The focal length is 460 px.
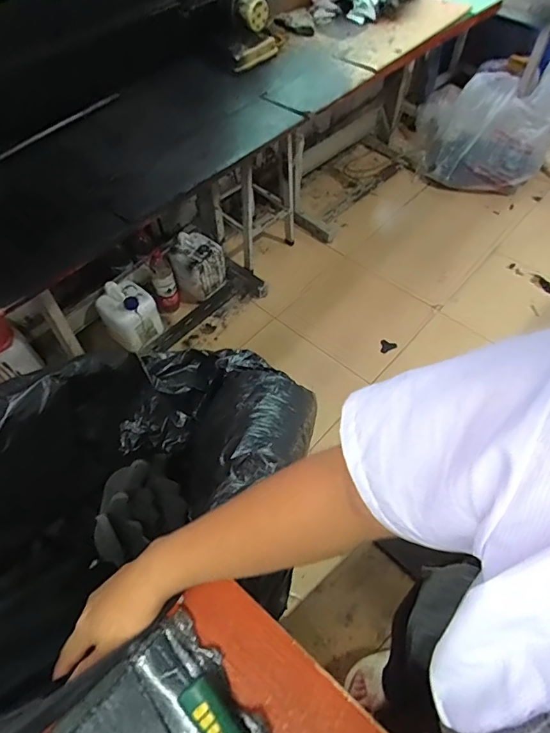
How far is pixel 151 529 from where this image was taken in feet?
3.08

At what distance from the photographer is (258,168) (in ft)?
7.27

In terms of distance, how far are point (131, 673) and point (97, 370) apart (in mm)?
568

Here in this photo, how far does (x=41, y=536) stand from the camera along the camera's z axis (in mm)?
1056

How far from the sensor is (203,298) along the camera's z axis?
6.391 feet

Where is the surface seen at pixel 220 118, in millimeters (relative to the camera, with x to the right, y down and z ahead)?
(-169, -766, 1413)

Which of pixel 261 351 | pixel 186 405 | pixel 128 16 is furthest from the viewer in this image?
pixel 261 351

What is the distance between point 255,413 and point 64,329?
1.11 metres

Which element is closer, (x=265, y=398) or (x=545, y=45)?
(x=265, y=398)

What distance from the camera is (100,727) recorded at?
40.4cm

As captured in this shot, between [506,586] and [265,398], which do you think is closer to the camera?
[506,586]

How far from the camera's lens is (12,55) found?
1.19m

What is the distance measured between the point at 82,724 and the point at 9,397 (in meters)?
0.46

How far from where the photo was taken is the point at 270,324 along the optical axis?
76.43 inches

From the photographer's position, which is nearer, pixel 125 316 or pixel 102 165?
pixel 102 165

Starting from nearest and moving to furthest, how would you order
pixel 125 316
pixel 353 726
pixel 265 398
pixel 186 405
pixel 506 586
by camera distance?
pixel 506 586
pixel 353 726
pixel 265 398
pixel 186 405
pixel 125 316

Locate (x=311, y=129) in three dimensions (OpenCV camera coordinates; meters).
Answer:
(0.199, -1.282, 2.480)

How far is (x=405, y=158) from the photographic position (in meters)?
2.50

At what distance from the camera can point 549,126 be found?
7.368 feet

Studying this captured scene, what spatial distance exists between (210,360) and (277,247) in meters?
1.16

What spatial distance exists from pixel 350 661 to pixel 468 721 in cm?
111.0

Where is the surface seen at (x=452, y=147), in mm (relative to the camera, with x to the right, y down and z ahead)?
(959, -1184, 2477)

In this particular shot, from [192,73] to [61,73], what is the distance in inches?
15.31
